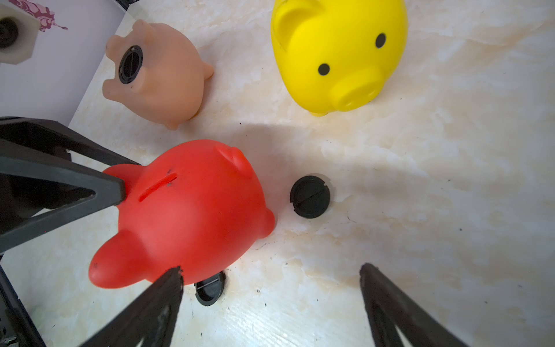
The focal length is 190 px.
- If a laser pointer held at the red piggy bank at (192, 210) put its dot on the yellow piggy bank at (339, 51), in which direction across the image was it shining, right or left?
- right
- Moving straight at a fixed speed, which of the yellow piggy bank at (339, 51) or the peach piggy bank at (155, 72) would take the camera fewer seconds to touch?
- the yellow piggy bank
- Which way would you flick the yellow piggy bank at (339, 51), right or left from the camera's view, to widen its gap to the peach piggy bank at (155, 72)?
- right
